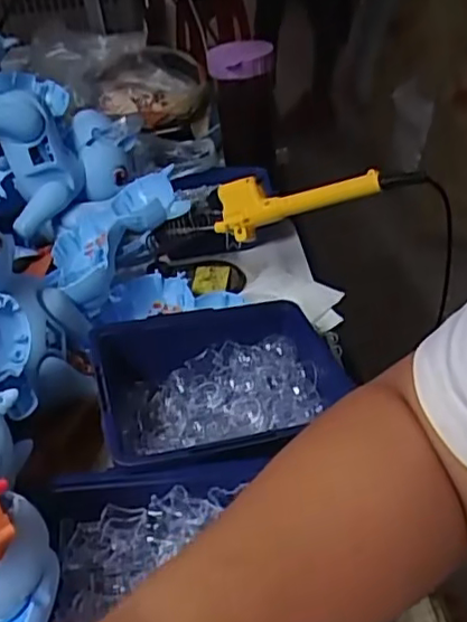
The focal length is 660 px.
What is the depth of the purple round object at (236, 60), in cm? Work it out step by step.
Edge pixels: (206, 62), (274, 58)
Actual size ≈ 7.1 cm
Size in pixels = √((274 - 206)² + (62 - 58)²) = 68 px
Distance from the camera = focal length · actual size / size in pixels = 660 · 7.1 / 68 = 68.9 cm
